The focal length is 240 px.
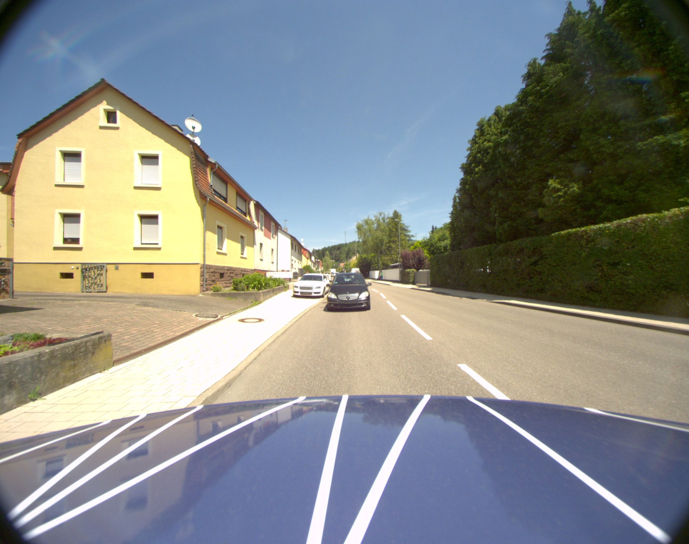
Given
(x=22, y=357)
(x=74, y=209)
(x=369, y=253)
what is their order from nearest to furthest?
(x=22, y=357) → (x=74, y=209) → (x=369, y=253)

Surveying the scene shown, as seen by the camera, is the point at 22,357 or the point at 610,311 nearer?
the point at 22,357

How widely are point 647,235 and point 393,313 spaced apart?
24.9 ft

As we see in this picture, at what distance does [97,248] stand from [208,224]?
481cm

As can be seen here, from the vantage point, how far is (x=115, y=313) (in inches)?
279

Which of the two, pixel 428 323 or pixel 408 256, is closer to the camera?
pixel 428 323

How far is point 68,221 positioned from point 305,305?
38.2ft

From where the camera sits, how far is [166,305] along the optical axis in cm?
888

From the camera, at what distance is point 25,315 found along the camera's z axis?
6244 millimetres

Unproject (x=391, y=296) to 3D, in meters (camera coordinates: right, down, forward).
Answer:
(2.97, 1.43, 15.90)

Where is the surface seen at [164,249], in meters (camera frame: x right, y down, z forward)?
(-8.52, -1.20, 11.34)

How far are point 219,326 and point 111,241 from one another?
8732mm

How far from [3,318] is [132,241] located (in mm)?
6102

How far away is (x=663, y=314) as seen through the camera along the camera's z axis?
6.60 meters

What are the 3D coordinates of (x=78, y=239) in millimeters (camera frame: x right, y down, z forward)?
(-12336, -1608, 11175)

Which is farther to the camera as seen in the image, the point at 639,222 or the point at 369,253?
the point at 369,253

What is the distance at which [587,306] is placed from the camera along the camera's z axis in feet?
28.1

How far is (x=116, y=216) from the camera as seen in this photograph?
11201 mm

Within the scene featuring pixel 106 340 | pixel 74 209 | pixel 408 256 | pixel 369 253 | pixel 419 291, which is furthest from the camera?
pixel 369 253

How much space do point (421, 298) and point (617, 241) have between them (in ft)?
27.5

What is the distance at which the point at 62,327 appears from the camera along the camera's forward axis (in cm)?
537

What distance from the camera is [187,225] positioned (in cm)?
1140

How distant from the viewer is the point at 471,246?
55.7 ft
